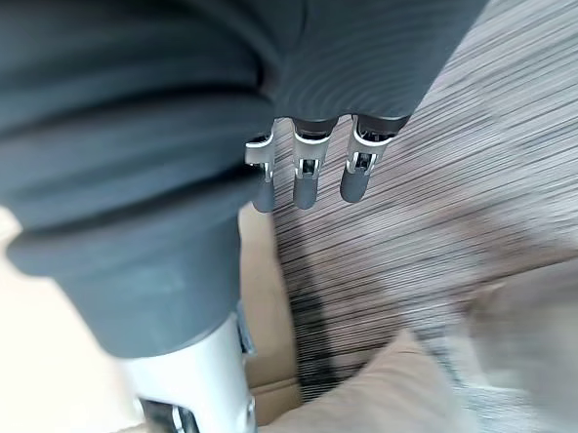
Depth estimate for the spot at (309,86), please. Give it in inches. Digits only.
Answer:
3.0
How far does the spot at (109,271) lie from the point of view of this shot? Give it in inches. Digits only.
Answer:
2.1
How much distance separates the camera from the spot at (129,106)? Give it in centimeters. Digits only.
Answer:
4.3
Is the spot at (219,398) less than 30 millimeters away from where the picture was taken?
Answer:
no
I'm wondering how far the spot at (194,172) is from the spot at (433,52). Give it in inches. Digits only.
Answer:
2.5
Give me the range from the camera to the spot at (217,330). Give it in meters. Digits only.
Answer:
0.066
